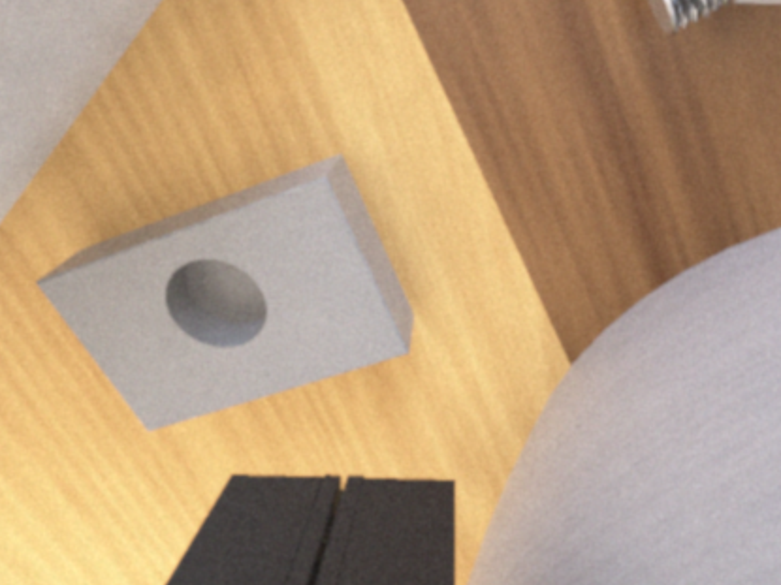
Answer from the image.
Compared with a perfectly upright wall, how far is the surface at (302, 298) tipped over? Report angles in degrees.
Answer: Around 90°.
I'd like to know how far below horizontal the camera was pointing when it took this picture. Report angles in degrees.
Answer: Around 62°.
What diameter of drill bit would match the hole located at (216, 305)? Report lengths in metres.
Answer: Around 0.022 m.
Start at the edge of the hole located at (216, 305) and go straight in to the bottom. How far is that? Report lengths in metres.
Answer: Around 0.011 m.
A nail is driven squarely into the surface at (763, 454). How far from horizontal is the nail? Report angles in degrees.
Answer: Around 12°.
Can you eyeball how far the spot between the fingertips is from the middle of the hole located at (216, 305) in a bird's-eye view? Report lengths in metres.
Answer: Around 0.039 m.
